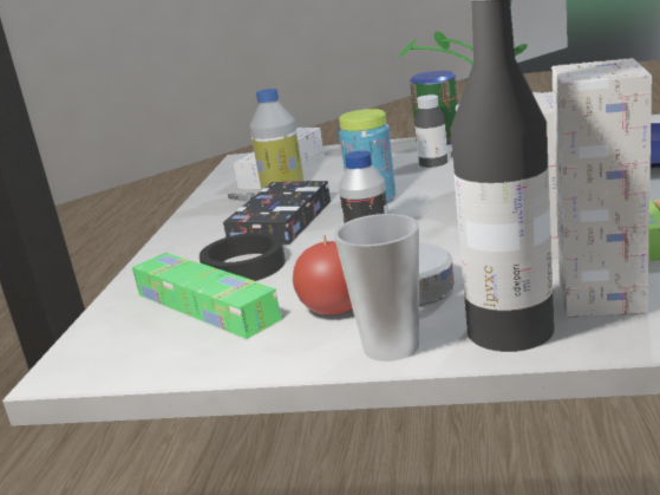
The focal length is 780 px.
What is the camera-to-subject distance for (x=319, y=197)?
104.2cm

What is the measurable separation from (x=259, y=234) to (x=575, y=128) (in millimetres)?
425

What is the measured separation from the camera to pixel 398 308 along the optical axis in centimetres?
64.7

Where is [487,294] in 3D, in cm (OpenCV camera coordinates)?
(13.0, 3.9, 64.2)

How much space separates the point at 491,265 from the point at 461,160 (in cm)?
8.9

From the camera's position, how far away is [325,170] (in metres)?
1.228

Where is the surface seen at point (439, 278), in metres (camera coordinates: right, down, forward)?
(0.105, 0.029, 0.749)

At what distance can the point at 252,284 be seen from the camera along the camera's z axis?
2.537 feet

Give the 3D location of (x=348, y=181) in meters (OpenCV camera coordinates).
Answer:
(0.021, -0.074, 0.879)

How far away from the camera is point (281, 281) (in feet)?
2.811

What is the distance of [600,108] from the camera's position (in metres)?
0.618

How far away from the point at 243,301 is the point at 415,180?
45.8 centimetres

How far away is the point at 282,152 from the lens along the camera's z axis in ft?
3.622

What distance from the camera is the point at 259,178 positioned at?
1141mm

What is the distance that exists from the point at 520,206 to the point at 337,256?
19.6 cm

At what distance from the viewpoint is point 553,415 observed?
5.702 ft
